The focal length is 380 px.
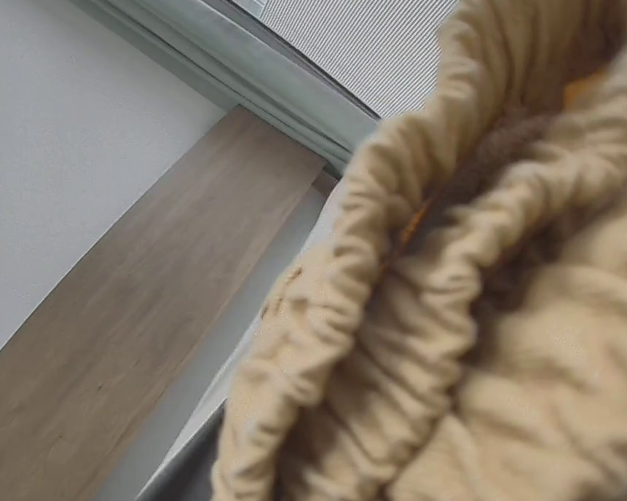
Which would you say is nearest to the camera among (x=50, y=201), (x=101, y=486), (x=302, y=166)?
(x=101, y=486)

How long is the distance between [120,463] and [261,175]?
0.915m

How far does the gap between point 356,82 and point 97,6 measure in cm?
102.9

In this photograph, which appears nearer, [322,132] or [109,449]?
[109,449]

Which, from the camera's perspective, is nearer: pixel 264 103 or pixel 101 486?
pixel 101 486

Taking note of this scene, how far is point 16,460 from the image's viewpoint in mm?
692

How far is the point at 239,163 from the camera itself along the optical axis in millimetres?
1186

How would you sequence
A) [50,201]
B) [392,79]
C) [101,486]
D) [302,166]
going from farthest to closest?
[302,166] > [392,79] > [50,201] > [101,486]

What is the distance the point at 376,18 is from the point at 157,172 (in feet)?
2.668

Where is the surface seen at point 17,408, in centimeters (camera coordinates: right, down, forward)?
(-69.6, 40.3, 73.2)

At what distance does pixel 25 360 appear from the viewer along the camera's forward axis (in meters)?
0.776

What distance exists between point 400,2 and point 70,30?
1184 mm

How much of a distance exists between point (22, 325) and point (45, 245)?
0.228 m

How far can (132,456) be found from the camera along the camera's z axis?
2.654ft

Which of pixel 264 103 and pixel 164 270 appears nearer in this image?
pixel 164 270

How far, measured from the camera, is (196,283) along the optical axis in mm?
1010

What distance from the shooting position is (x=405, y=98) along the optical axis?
1.097m

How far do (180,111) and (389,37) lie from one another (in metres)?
0.747

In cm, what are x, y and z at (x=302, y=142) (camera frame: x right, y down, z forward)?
(-3.7, -37.0, 126.5)

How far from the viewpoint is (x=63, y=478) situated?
723 mm

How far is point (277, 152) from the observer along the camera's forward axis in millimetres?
1255

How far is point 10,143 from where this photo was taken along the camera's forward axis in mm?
914

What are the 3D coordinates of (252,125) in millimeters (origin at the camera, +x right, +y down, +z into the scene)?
(-213, -431, 1254)
